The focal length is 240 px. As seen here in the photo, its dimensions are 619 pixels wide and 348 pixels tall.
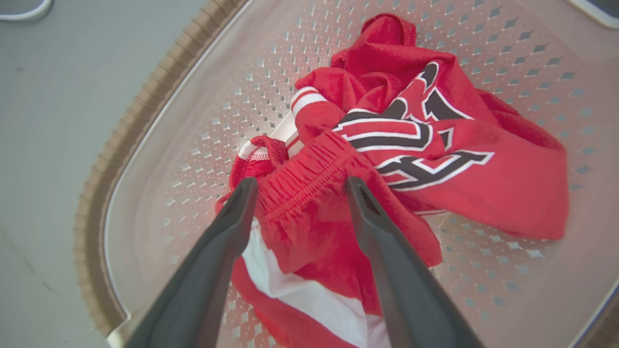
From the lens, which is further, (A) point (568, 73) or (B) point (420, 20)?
(B) point (420, 20)

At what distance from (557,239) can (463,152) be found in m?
0.08

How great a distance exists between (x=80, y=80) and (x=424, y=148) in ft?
1.36

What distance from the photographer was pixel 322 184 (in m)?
0.12

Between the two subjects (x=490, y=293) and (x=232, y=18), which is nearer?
(x=232, y=18)

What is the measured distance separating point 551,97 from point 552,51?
0.110 feet

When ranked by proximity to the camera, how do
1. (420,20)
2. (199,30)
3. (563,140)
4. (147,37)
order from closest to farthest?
(199,30) < (563,140) < (420,20) < (147,37)

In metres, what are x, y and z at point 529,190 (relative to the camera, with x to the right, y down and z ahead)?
(0.119, 0.013, 0.124)

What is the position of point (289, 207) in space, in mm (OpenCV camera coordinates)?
(-10, 20, 116)

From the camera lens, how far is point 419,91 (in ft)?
0.53

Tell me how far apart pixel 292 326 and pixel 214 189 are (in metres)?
0.12

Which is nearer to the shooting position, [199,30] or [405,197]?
[199,30]

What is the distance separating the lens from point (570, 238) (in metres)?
0.13

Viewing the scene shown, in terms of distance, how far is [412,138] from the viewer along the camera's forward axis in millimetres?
127

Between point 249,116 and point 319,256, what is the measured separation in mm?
120

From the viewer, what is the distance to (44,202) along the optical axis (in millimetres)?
298

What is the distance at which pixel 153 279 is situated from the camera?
13.1 centimetres

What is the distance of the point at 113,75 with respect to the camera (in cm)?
29.4

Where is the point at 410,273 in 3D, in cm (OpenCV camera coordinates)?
(2.7, 2.8, 6.2)

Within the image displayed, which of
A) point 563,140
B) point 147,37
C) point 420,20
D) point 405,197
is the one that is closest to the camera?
point 405,197

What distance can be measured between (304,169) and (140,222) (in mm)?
102

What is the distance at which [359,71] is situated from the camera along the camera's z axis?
8.53 inches

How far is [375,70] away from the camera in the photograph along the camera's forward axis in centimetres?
20.6
